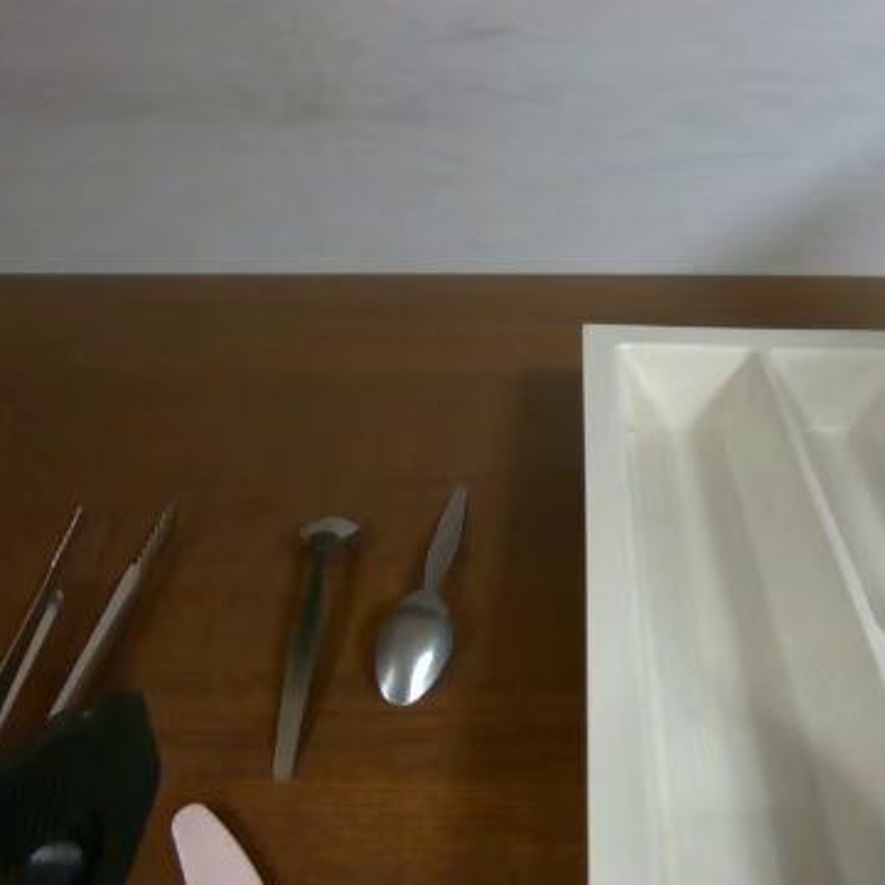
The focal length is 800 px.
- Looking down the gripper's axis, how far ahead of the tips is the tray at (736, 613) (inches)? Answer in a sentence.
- To be level with the tray at (736, 613), the gripper must still advance 7.8 in.
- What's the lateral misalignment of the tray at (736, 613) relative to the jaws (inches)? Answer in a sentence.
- To line the gripper up with the tray at (736, 613), it needs to move 3.3 in right.
